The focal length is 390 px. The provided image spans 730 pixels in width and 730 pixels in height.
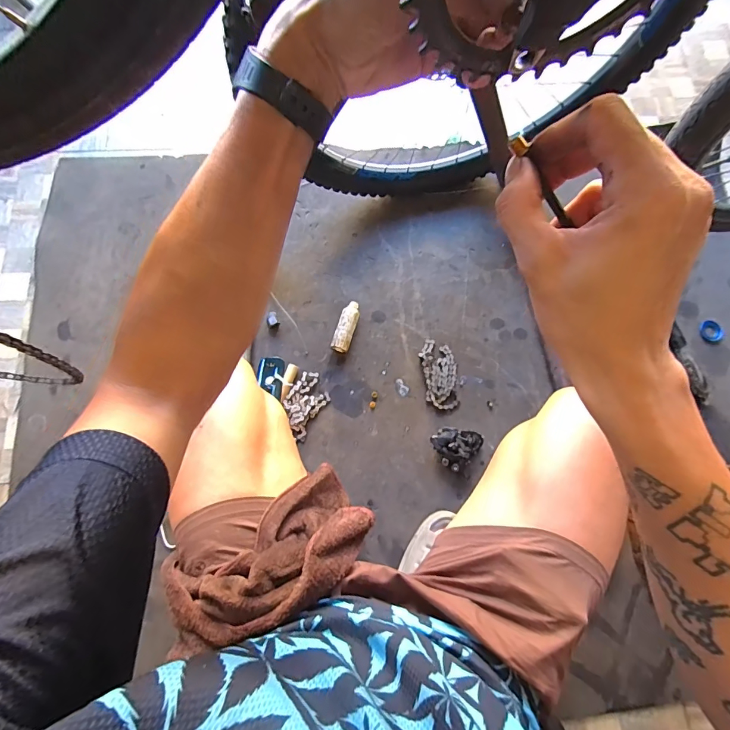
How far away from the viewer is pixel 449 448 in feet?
2.680

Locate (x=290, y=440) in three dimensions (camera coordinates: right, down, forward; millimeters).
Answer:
(-111, 113, 586)

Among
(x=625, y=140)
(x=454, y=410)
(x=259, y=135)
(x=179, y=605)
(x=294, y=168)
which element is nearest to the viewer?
(x=625, y=140)

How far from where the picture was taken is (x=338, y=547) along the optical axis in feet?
1.604

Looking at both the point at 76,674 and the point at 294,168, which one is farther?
the point at 294,168

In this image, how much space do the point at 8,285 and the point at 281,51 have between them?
1054mm

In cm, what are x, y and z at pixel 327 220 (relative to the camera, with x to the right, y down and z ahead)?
(-9.1, -35.3, 96.3)

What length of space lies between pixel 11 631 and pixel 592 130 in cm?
33.7

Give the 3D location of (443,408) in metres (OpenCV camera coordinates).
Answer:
(0.172, 0.095, 0.866)

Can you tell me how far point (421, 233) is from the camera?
0.983 meters

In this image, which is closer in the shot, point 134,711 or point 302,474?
point 134,711

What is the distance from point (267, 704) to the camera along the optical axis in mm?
236

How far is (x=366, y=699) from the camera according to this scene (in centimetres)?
28.4

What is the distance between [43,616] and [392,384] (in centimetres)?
74.0

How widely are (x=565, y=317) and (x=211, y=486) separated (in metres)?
0.455

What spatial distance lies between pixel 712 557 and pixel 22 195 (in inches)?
54.57

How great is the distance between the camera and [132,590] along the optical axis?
22.3cm

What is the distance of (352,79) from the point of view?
0.835 ft

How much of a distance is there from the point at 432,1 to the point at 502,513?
507mm

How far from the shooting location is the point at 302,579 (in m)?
0.437

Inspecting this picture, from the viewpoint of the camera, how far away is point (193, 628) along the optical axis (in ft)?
1.392

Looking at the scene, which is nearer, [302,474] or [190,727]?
[190,727]

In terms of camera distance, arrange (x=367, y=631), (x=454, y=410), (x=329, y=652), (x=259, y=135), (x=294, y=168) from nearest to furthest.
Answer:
(x=259, y=135) < (x=294, y=168) < (x=329, y=652) < (x=367, y=631) < (x=454, y=410)
